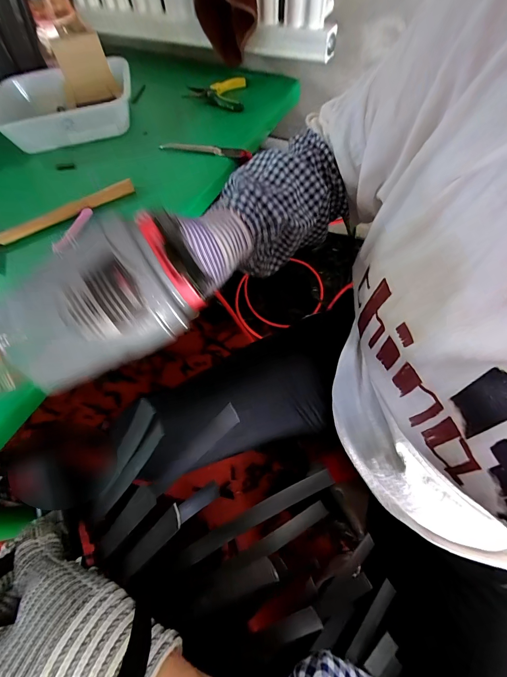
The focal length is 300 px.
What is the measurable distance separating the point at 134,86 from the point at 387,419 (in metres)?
0.820

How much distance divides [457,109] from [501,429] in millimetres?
197

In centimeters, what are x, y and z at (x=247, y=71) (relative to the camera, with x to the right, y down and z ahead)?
(-1.5, -58.8, 67.2)

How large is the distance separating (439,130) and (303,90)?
636 mm

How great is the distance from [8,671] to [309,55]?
0.893m

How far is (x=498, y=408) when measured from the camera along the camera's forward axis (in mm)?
187

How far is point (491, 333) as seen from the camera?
18.1 cm

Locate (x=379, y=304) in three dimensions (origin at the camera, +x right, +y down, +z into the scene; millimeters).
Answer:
(109, -29, 265)

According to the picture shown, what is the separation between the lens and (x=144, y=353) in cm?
15.0

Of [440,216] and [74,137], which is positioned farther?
[74,137]

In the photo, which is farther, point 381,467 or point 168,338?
point 381,467

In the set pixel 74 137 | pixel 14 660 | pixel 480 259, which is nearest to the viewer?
pixel 14 660

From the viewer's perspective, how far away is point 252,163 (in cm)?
32.0

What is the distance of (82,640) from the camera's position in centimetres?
12.7

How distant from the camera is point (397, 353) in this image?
9.96 inches

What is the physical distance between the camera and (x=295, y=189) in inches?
11.93

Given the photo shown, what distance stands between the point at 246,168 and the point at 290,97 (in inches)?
19.78

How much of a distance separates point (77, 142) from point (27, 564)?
2.338 ft

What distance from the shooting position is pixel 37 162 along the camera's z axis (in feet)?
1.894

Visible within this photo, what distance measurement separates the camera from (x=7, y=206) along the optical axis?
607 mm

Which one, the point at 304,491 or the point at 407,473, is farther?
the point at 407,473

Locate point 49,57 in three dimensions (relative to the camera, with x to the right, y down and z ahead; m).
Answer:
(-0.435, -0.595, 0.631)

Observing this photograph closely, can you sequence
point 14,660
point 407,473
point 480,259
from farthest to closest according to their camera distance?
1. point 407,473
2. point 480,259
3. point 14,660
